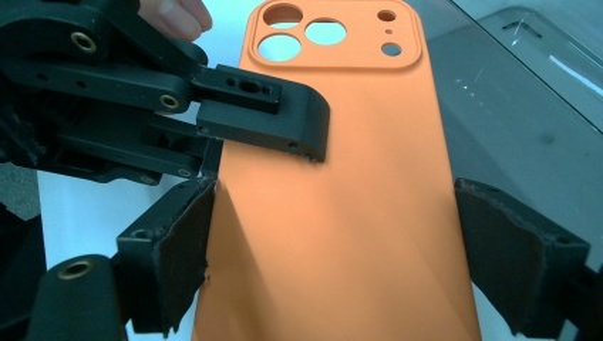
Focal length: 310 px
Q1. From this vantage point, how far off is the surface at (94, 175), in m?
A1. 0.127 m.

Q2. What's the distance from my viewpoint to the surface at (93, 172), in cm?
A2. 12.6 cm.

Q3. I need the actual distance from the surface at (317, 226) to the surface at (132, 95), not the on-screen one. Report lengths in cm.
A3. 6.2 cm.

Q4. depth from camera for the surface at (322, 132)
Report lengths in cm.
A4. 8.8 cm.

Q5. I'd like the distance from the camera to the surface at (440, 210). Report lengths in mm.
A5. 79 mm.

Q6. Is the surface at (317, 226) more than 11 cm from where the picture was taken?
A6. No.

